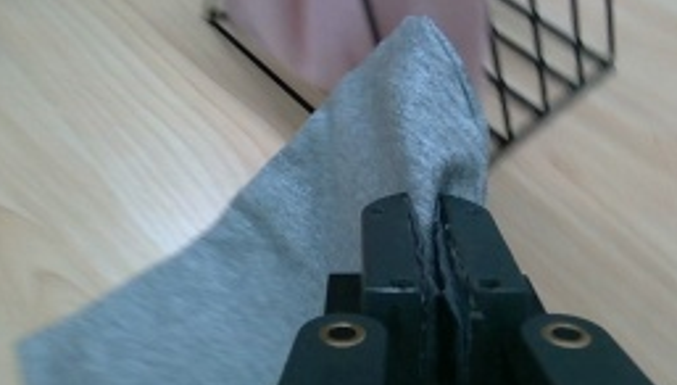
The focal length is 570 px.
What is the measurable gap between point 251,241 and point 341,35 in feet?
0.327

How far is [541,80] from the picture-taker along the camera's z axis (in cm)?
32.4

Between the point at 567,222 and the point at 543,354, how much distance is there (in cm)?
22.7

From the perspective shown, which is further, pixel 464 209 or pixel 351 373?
pixel 464 209

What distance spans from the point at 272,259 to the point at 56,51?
20.2 centimetres

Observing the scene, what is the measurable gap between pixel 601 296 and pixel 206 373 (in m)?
0.173

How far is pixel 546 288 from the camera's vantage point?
251mm

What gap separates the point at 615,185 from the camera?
0.284 metres

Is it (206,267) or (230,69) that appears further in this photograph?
(230,69)

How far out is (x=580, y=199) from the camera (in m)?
0.280

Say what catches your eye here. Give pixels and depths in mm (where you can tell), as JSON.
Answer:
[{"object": "grey beanie", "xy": [370, 167]}, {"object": "rack", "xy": [554, 19], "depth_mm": 359}]

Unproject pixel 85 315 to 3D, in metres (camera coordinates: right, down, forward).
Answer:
(-0.107, 0.052, 0.249)

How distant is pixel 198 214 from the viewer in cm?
28.0

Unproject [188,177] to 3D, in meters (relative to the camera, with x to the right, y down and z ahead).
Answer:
(-0.075, -0.007, 0.293)

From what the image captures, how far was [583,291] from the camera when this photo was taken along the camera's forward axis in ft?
0.821

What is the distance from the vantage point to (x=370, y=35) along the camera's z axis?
0.803 ft

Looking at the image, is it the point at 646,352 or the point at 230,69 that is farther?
the point at 230,69

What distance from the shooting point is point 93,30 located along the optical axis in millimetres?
361
